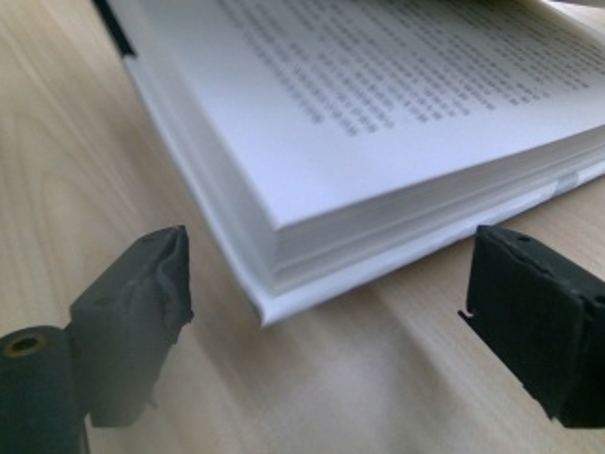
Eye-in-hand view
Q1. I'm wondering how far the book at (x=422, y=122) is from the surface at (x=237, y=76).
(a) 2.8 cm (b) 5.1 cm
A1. b

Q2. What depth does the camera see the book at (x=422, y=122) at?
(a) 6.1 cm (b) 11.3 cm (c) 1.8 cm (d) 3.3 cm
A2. b

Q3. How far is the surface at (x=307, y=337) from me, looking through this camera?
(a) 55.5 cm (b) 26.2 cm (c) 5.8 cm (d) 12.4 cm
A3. d

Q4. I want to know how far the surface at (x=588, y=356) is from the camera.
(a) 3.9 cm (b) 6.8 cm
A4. b

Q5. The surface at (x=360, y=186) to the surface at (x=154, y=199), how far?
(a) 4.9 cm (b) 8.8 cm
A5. b

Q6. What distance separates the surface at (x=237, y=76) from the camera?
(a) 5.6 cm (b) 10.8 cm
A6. b

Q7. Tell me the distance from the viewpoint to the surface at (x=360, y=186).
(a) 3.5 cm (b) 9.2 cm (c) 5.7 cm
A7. b

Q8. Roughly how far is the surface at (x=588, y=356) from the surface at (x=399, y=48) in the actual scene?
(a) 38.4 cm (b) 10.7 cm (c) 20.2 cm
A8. b

